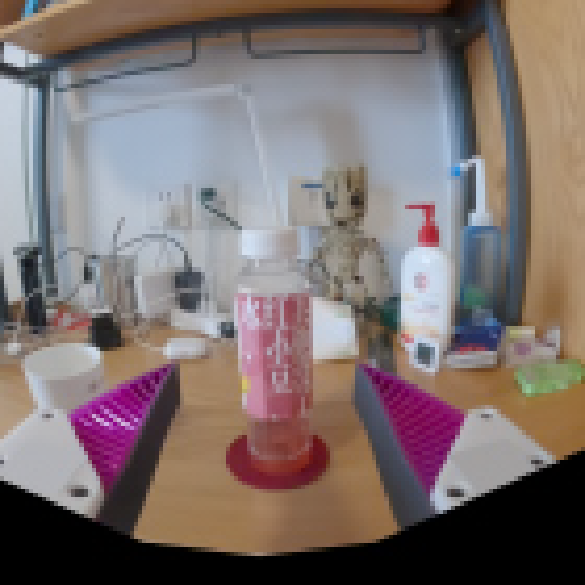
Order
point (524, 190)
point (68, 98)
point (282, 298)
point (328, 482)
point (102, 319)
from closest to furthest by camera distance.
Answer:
point (282, 298), point (328, 482), point (524, 190), point (102, 319), point (68, 98)

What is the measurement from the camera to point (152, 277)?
55.7 cm

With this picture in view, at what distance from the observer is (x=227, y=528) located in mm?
213

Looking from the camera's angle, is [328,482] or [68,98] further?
[68,98]

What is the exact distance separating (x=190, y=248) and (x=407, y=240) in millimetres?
404

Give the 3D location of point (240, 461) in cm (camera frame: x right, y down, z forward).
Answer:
(-4.0, 14.6, 28.6)

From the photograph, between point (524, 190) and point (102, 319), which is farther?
point (102, 319)

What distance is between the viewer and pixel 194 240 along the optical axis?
2.146ft

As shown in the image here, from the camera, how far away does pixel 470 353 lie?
1.324 ft

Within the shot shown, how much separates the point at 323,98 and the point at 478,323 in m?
0.460

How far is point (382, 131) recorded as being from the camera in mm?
601

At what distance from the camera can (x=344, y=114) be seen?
0.595m

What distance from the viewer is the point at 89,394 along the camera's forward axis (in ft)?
0.845

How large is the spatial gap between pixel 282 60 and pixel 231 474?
642 millimetres

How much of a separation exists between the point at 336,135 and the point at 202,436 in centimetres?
52.8

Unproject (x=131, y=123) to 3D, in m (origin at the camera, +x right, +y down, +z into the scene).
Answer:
(-0.310, -0.318, 0.601)

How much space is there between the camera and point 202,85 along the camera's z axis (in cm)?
58.1

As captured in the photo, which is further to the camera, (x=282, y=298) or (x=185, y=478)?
(x=185, y=478)

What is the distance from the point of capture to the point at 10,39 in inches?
13.36

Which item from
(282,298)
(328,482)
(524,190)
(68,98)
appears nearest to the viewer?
(282,298)

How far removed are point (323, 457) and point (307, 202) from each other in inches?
16.51

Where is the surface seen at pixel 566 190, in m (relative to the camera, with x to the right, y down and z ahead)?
(0.340, -0.102, 0.338)

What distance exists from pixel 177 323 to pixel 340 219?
12.48 inches
